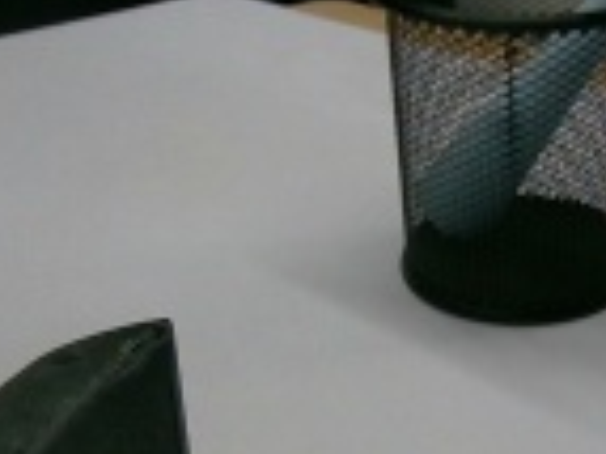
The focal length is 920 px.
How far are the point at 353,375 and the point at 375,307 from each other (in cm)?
3.7

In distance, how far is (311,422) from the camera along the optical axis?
252 millimetres

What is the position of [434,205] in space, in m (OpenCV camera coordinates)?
(0.041, -0.007, 0.283)

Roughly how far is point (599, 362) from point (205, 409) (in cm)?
11.2

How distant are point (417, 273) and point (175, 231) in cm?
10.7

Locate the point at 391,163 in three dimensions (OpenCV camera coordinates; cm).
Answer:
(4.0, -2.8, 40.9)

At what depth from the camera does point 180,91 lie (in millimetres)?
519

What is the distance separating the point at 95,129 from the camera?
47.6 centimetres

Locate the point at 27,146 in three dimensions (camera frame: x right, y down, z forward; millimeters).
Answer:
(-119, -35, 463)

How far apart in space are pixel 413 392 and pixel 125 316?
0.104m

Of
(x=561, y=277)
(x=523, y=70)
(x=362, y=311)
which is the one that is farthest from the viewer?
(x=362, y=311)

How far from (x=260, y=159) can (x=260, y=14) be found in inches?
10.09

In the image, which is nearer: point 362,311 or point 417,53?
point 417,53

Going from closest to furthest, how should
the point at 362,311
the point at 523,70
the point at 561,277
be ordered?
the point at 523,70
the point at 561,277
the point at 362,311

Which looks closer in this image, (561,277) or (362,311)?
(561,277)

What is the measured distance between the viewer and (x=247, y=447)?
0.247m

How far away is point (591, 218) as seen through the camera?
27.0cm

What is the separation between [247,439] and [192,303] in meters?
0.077

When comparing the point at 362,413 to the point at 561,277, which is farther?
the point at 561,277

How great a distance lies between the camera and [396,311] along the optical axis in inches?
11.76

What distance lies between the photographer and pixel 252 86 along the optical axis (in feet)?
1.692

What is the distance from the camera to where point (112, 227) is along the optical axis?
1.237 ft

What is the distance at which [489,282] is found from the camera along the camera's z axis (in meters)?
0.280
